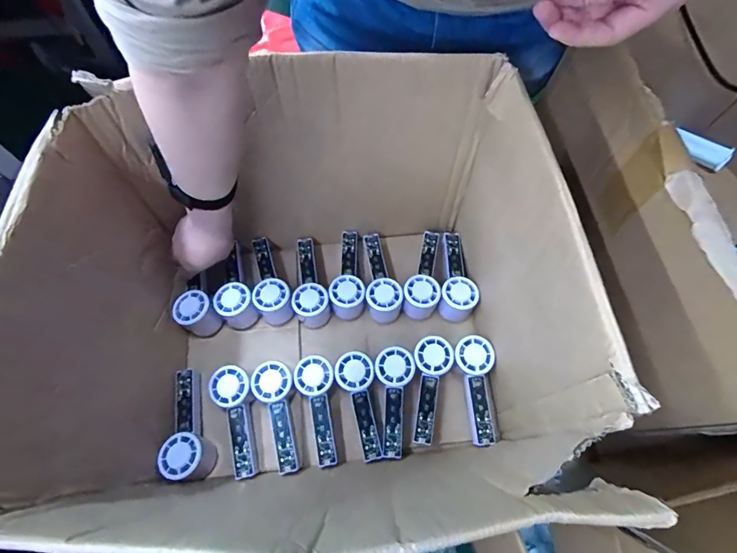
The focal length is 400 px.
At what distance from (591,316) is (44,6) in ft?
6.003

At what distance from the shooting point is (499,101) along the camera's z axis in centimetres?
44.6

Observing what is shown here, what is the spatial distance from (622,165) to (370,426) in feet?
1.504

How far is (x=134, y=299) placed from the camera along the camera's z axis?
54.4cm

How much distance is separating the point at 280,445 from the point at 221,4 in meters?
0.515

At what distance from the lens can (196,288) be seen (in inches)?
25.18

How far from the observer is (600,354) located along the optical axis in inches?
12.64

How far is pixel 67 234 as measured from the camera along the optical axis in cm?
41.4

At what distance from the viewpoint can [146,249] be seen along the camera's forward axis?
570 mm

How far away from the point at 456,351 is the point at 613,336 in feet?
0.980

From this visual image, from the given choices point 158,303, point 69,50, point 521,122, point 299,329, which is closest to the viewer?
point 521,122

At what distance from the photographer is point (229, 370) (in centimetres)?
57.5

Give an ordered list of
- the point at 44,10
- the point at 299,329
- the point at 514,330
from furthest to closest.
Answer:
the point at 44,10 → the point at 299,329 → the point at 514,330

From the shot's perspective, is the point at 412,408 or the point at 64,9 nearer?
the point at 412,408

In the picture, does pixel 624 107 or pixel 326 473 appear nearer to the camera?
pixel 624 107

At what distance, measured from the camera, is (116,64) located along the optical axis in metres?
1.633

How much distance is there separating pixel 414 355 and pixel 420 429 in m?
0.102

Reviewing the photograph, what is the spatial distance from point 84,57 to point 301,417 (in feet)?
5.560

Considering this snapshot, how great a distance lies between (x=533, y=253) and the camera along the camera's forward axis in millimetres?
448

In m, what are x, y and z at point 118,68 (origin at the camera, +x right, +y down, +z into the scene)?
(-1.028, -0.853, 1.635)

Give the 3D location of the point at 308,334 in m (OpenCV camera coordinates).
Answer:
(-0.099, 0.096, 0.664)

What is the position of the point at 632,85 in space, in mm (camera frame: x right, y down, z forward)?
(276, -200, 416)

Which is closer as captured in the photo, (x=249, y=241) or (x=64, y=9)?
(x=249, y=241)
